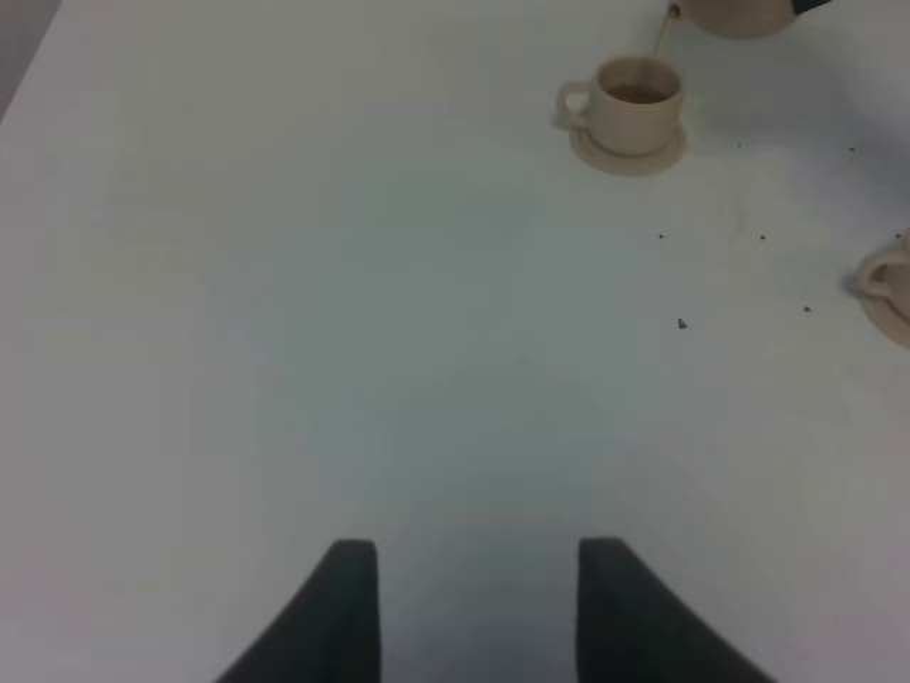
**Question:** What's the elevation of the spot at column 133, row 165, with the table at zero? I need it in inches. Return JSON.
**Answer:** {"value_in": 0.0}

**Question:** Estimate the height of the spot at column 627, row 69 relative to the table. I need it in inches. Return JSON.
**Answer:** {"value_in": 1.5}

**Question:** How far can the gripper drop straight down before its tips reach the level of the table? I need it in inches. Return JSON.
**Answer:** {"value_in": 9.4}

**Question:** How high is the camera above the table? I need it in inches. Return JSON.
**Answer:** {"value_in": 13.9}

